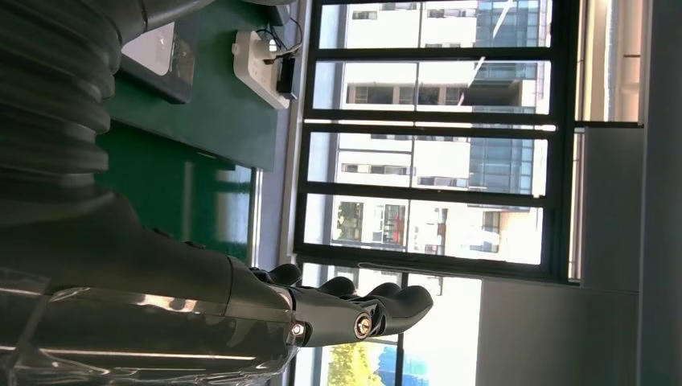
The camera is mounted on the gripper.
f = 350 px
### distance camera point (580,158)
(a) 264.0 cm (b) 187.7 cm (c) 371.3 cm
(a) 264.0 cm

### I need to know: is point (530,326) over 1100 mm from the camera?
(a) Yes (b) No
(a) Yes

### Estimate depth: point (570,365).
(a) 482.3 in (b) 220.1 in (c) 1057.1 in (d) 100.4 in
(d) 100.4 in

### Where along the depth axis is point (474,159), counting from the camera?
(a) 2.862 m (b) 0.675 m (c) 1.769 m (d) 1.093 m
(a) 2.862 m

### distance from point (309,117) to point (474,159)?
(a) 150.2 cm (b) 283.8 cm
(a) 150.2 cm

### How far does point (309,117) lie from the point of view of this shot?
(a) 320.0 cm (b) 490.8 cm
(a) 320.0 cm

